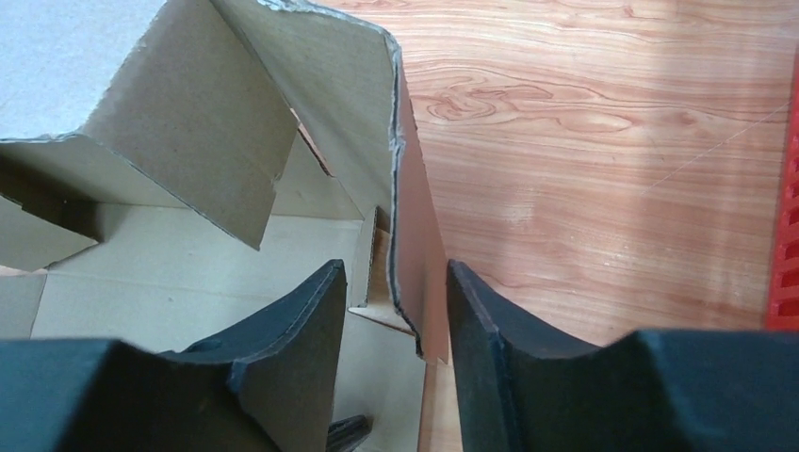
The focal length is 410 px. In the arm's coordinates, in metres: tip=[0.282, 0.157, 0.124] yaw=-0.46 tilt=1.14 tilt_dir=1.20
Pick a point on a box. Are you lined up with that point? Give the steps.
Box: at (265, 70)
Going straight down, the gripper lands at: (423, 295)
Error right in the picture ≈ -0.029 m
Error up in the picture ≈ 0.064 m
Picture right, in the arm's axes = (cos(yaw), sin(yaw)) = (cos(-0.46), sin(-0.46)) = (0.896, -0.444)
Picture up, in the arm's axes = (-sin(yaw), cos(yaw)) = (0.444, 0.896)
Move = error right × picture right + error up × picture up = -0.029 × (0.896, -0.444) + 0.064 × (0.444, 0.896) = (0.002, 0.070) m
Goal = tip + move = (0.282, 0.157) + (0.002, 0.070) = (0.284, 0.227) m
Distance to move = √(0.002² + 0.070²) = 0.070 m
Lined up (within 0.02 m)? 0.070 ≥ 0.02, so no
